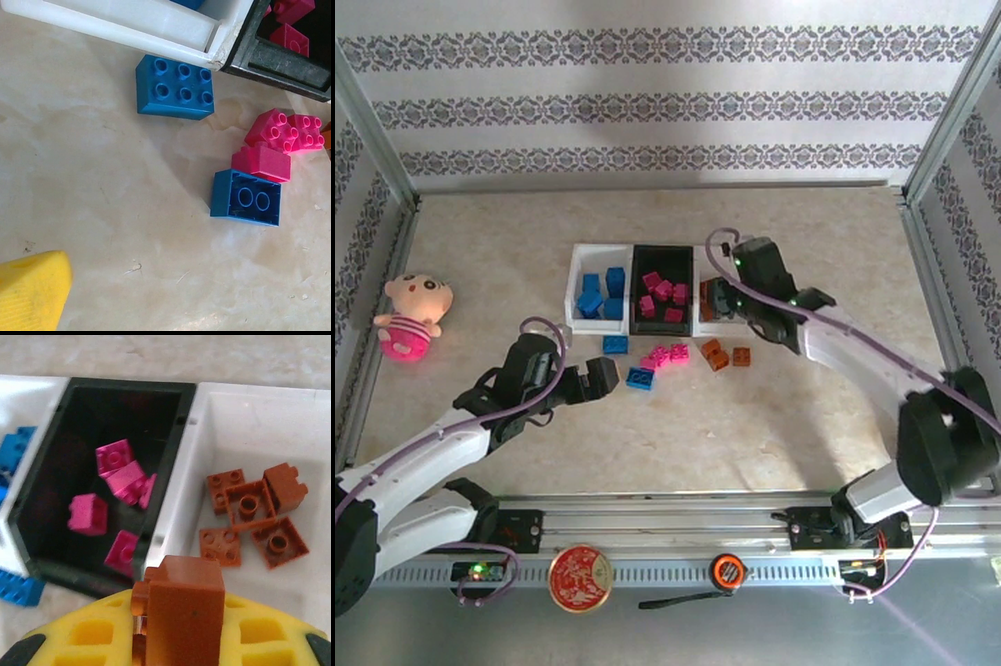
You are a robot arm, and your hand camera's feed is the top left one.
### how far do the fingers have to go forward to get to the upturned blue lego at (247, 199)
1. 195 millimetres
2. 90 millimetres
2. 90 millimetres

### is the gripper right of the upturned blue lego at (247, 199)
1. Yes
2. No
2. No

